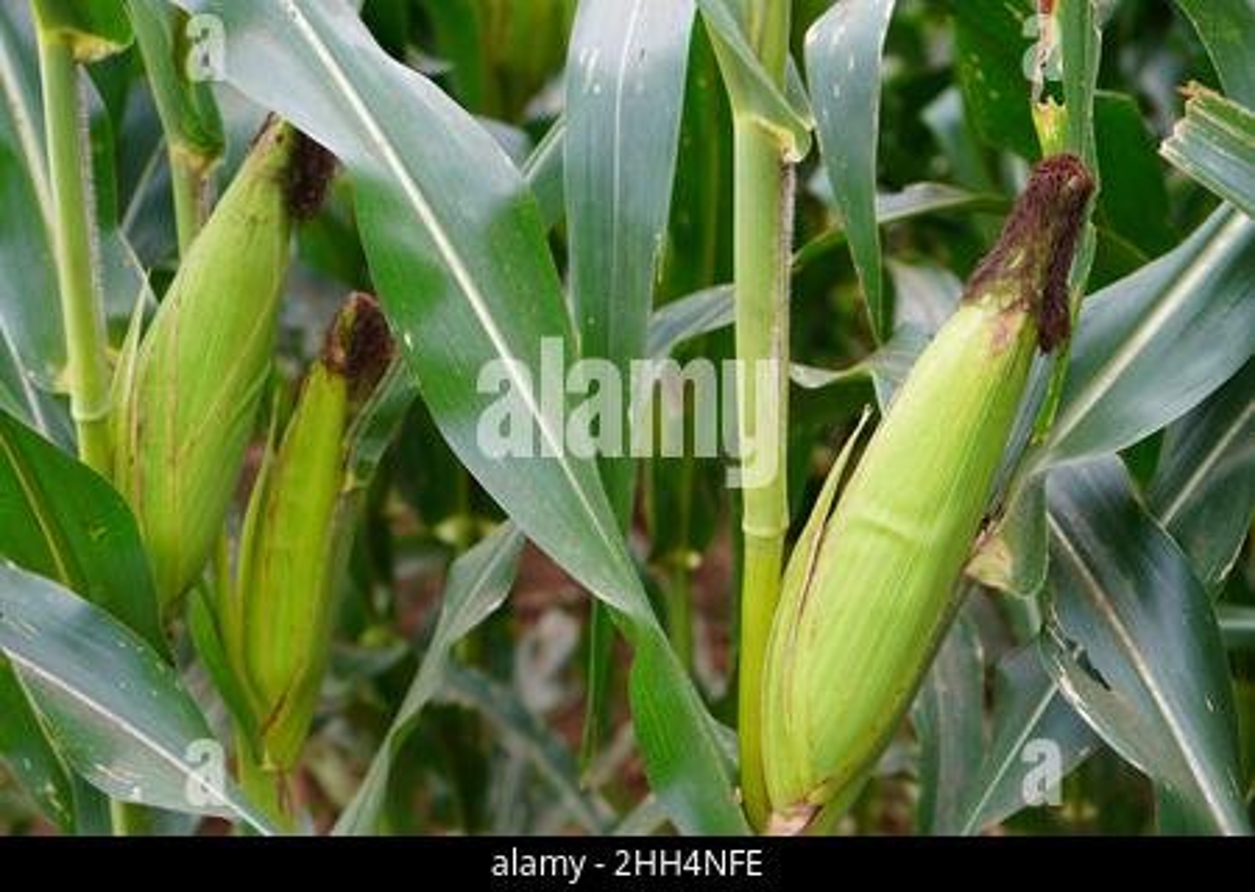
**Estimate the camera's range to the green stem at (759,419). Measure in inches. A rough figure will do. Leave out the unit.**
40

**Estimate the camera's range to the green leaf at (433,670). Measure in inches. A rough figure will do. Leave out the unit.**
47

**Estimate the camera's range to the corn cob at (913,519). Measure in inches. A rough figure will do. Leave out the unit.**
39

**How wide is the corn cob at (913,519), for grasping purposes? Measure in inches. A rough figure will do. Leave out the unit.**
2

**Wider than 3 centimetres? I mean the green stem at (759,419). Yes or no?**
No.

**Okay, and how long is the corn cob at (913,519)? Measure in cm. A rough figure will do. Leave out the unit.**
26

